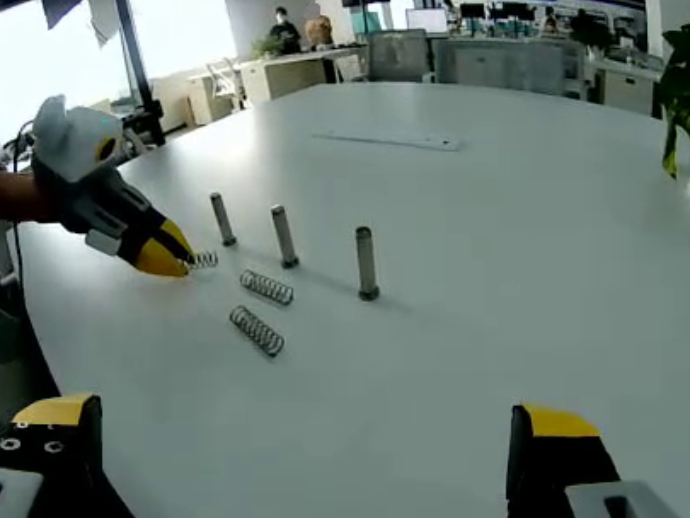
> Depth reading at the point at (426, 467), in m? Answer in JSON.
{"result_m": 0.169}
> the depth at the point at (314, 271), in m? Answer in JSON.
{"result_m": 0.320}
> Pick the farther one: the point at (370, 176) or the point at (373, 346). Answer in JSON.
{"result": "point at (370, 176)"}
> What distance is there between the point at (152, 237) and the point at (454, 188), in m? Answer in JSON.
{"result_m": 0.343}
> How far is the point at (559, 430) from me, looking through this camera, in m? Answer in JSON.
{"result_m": 0.083}
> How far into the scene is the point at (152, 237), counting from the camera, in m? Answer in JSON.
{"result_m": 0.302}
